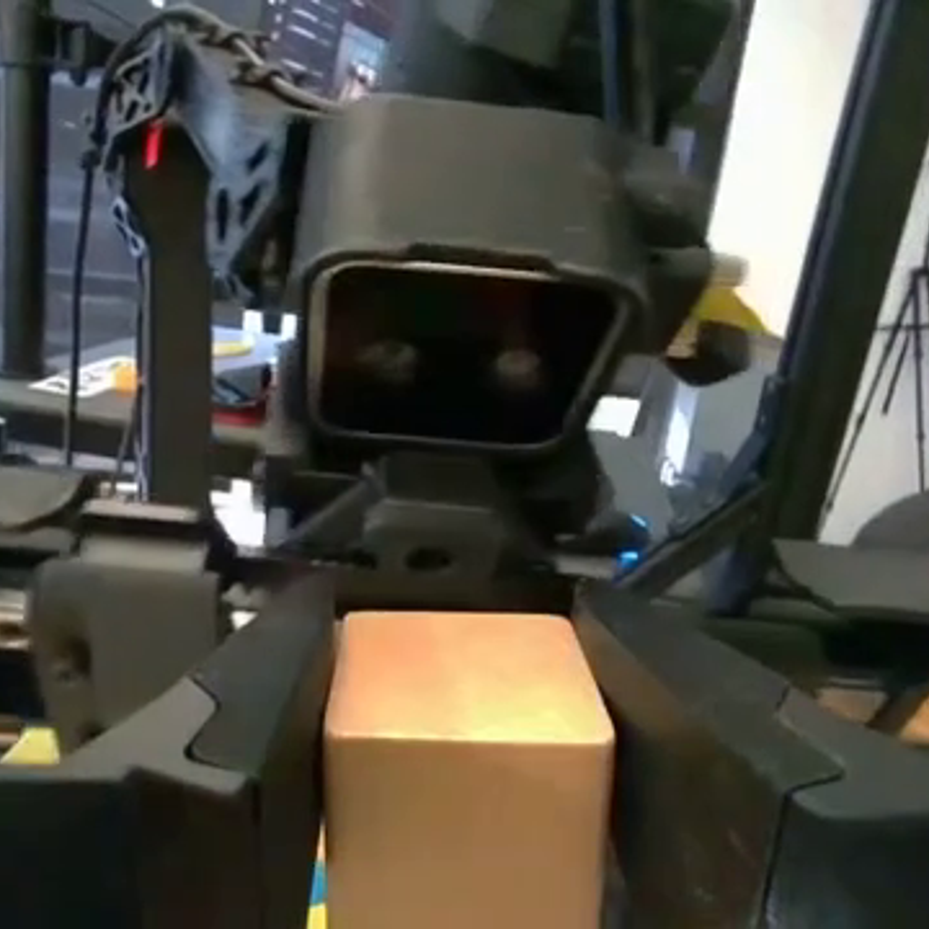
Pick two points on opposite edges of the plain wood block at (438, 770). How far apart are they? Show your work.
Real size ≈ 2.9 cm
Opposite edges: (326, 770), (612, 770)
Size in the image = 612 - 326 = 286 px
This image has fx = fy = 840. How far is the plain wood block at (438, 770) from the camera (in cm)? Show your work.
Depth = focal length * real size / size in the image = 840 * 2.9 / 286 = 8.5 cm
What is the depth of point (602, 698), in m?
0.089
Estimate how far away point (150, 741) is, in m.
0.064
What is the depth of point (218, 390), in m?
0.847
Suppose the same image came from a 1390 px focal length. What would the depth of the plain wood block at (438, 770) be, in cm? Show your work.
Depth = focal length * real size / size in the image = 1390 * 2.9 / 286 = 14.1 cm
